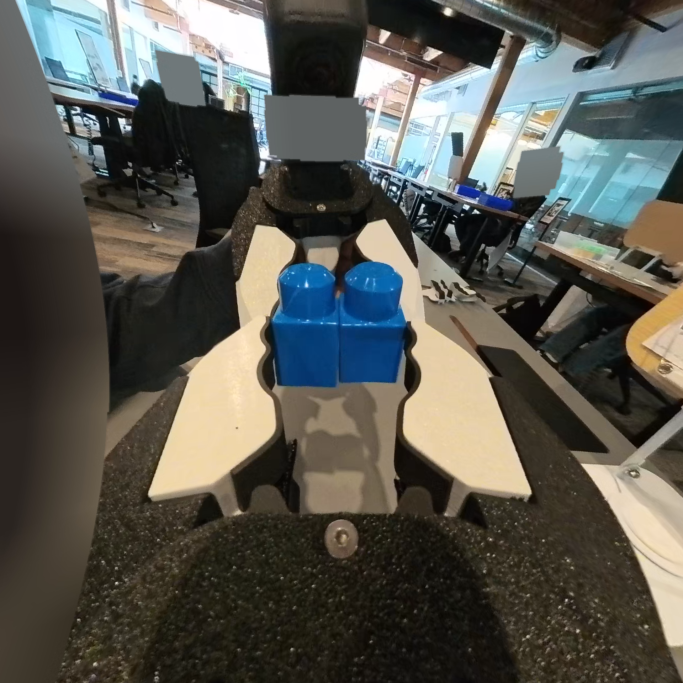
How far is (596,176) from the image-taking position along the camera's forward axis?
4.048m

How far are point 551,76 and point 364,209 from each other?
7.246m

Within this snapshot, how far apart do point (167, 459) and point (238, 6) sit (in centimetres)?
760.8

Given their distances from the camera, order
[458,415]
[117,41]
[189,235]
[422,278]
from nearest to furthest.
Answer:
1. [458,415]
2. [422,278]
3. [189,235]
4. [117,41]

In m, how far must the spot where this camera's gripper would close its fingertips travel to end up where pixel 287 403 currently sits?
0.251

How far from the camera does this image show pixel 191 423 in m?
0.074

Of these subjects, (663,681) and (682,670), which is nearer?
(663,681)

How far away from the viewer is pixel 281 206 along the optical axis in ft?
0.573

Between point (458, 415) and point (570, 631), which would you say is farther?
point (458, 415)

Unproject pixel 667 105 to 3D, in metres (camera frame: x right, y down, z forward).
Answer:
(3.806, -2.757, 3.342)

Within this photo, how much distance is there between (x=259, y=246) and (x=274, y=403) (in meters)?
0.117

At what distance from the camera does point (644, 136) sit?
3.533 meters

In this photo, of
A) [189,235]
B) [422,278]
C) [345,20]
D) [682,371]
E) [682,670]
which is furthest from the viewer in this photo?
[189,235]

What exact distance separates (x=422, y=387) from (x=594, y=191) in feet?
18.749

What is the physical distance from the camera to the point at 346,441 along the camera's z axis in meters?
0.339

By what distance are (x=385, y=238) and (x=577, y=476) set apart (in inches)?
5.87

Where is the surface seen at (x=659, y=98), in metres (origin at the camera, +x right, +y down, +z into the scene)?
(3.808, -2.910, 3.429)

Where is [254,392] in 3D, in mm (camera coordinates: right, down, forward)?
(-25, 15, 83)

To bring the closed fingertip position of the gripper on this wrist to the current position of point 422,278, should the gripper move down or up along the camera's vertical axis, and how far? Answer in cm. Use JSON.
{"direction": "up", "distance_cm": 18.9}

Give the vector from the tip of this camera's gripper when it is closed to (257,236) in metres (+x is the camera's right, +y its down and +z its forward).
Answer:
(-0.049, -0.052, 0.027)

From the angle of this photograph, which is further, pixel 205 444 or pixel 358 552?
pixel 205 444

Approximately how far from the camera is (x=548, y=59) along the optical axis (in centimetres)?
481.6

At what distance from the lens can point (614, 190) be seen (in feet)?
12.448

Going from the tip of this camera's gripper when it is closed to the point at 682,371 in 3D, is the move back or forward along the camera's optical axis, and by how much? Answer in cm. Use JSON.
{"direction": "forward", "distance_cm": 15.8}

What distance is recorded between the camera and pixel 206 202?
1102 mm

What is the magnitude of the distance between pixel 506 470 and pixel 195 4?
25.865ft

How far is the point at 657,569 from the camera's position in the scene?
29.5 centimetres
